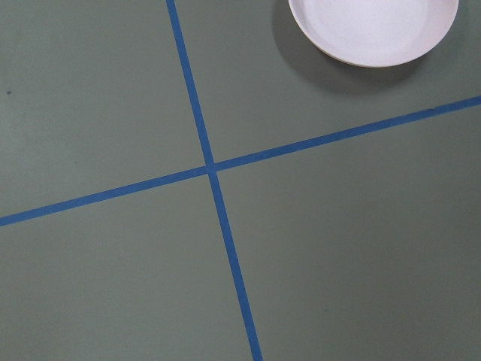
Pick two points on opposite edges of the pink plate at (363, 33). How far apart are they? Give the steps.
True size: about 15.8 cm
Opposite edges: (304, 33), (446, 33)
Size in pixels = 446 - 304 = 142 px
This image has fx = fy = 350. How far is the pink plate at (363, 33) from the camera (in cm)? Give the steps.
Depth = focal length * true size / size in pixels = 350 * 15.8 / 142 = 38.9 cm
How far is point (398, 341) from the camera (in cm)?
37.2
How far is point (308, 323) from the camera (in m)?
0.377
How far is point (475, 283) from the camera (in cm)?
37.8
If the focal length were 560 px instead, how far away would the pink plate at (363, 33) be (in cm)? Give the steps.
Depth = focal length * true size / size in pixels = 560 * 15.8 / 142 = 62.3 cm
